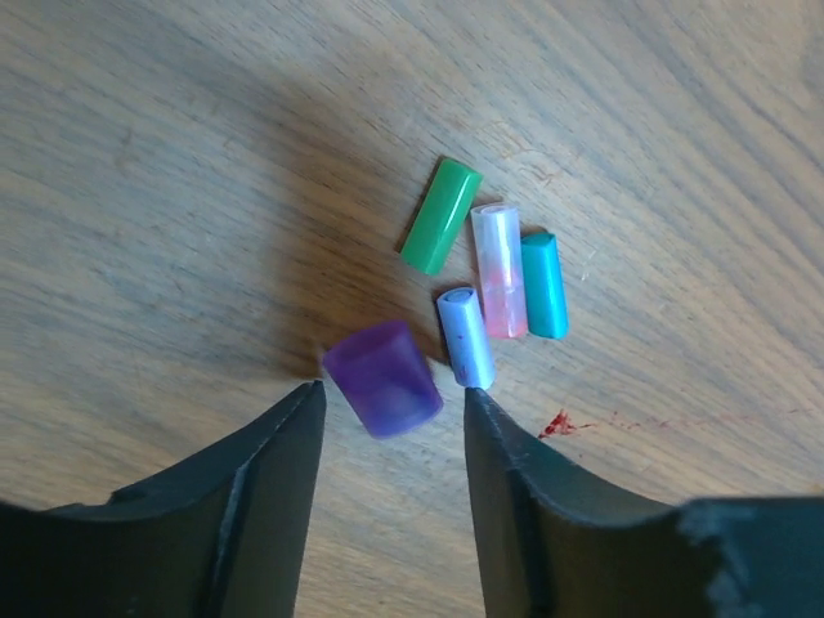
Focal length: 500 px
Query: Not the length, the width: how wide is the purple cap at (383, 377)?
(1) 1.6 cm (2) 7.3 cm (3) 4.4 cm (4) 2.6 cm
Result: (4)
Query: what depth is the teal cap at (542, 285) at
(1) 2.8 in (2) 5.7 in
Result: (2)
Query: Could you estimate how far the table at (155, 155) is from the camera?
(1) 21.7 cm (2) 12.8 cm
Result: (2)
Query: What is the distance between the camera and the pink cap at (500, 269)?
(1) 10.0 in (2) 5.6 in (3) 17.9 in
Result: (2)
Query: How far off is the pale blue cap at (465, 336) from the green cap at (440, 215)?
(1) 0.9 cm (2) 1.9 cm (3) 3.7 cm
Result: (3)
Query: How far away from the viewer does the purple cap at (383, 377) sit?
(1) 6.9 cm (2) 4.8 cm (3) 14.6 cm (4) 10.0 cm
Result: (3)
